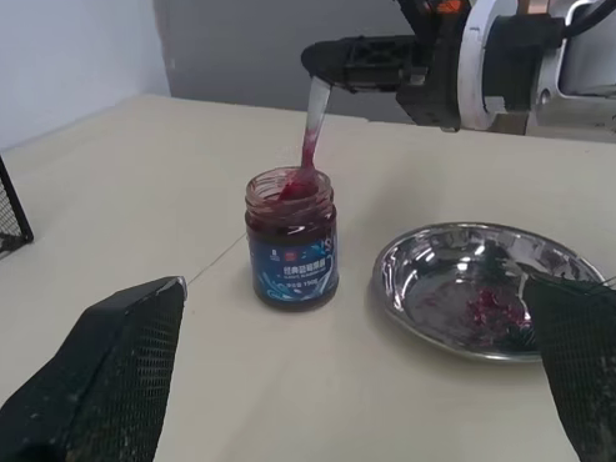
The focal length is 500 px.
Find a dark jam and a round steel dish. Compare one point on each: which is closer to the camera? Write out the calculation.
Dark jam: pixel (291, 226), depth ≈ 28.6 cm
Round steel dish: pixel (449, 277), depth ≈ 33.9 cm
Comparison: 28.6 < 33.9
Closer: dark jam
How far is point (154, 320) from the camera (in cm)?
8.2
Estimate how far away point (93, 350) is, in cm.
6.6
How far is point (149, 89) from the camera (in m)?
0.804
